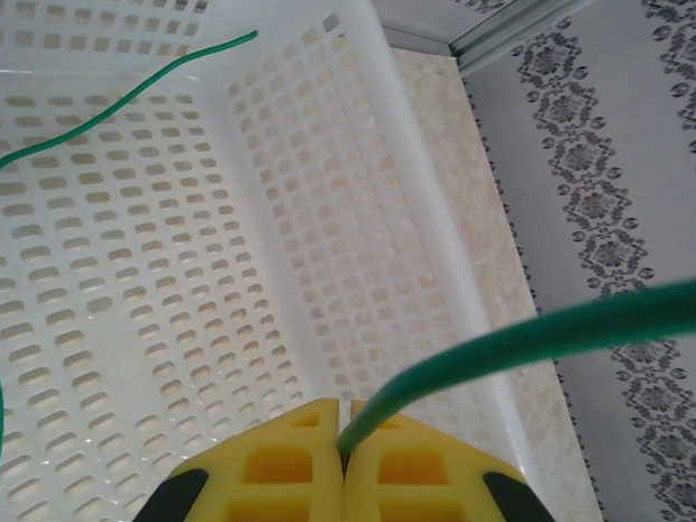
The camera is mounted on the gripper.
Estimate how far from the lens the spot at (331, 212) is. 22.9 cm
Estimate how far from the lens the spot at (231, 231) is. 24.6 cm
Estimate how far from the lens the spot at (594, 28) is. 48.0 cm
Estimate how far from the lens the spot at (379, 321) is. 22.5 cm
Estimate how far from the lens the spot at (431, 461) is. 7.1 cm
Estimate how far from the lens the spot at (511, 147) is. 56.6 cm
